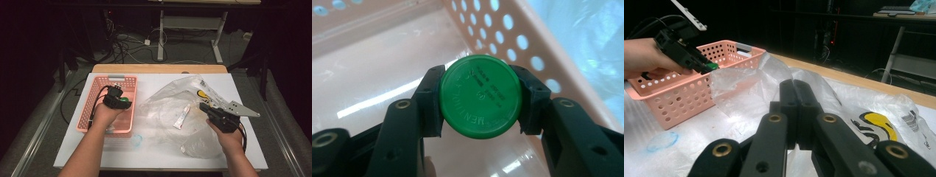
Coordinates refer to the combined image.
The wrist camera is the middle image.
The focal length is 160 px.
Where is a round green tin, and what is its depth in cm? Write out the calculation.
Location: (480, 96)
Edges: (480, 54), (480, 139)
Size in the image = 139 − 54 = 85 px
Actual size ≈ 4.4 cm
Distance = focal length × actual size / size in the image = 160 × 4.4 / 85 = 8.3 cm
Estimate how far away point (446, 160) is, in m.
0.136
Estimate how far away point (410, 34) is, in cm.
15.8
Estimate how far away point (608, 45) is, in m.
0.177
